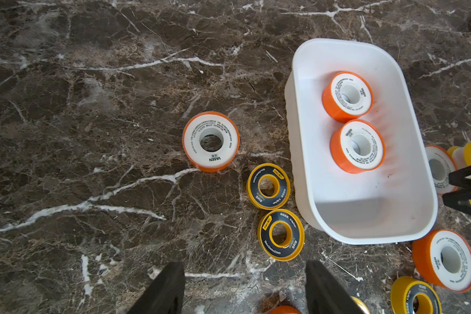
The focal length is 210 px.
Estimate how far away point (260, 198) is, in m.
0.256
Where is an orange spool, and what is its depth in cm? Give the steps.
Position in the image: (348, 101)
Endpoints: (331, 117), (363, 79)
Size in the image = √((363 - 331)² + (117 - 79)²) = 50 px
Actual size ≈ 7.7 cm
Depth = focal length · actual size / size in the image = 210 · 7.7 / 50 = 32.3 cm
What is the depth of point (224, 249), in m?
0.250
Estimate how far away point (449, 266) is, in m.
0.277
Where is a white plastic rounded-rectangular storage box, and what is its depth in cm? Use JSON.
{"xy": [378, 206], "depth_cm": 29.3}
